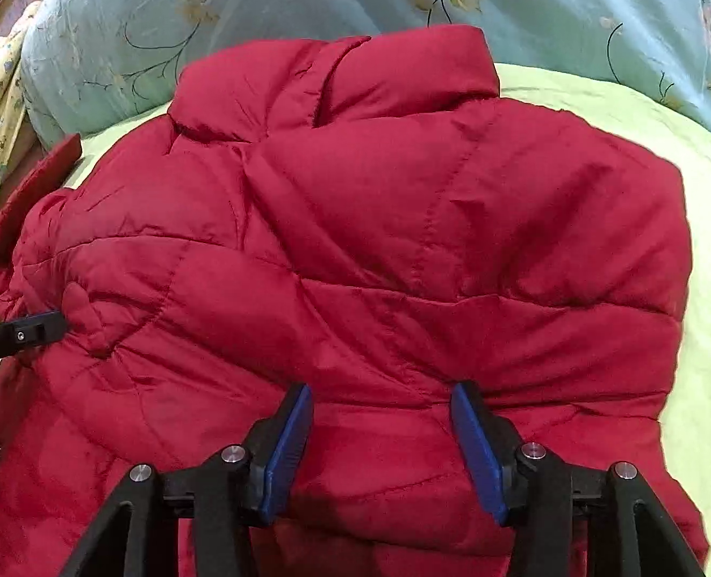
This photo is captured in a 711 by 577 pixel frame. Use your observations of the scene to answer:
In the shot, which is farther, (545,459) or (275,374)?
(275,374)

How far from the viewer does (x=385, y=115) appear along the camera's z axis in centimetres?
17.3

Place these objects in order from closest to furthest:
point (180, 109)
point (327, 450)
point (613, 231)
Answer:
point (613, 231), point (327, 450), point (180, 109)

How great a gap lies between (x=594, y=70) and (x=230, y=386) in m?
0.37

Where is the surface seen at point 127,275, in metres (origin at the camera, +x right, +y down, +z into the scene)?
(-0.109, -0.008, 0.131)

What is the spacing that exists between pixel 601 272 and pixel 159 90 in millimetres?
478

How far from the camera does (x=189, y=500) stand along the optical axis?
0.06 m

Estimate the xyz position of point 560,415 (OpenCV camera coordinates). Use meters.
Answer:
(0.073, 0.045, 0.095)

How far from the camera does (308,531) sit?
94 millimetres

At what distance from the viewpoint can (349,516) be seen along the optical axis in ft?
0.29

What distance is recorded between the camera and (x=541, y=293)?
0.10m

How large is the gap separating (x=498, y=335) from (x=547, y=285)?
0.079 feet

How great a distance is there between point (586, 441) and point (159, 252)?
0.616ft

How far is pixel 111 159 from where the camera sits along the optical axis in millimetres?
205

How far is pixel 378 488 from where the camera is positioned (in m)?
0.09

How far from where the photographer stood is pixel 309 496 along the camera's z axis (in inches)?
3.72

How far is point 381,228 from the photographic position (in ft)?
0.38

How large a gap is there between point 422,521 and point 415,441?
0.03 metres

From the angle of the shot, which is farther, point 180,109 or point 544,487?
point 180,109

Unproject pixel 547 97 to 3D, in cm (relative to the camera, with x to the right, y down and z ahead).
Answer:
(14.8, -15.6, 19.9)

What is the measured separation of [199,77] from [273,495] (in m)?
0.29

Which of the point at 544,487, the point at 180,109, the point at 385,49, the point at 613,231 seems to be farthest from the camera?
the point at 180,109

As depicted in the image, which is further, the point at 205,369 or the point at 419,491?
the point at 205,369
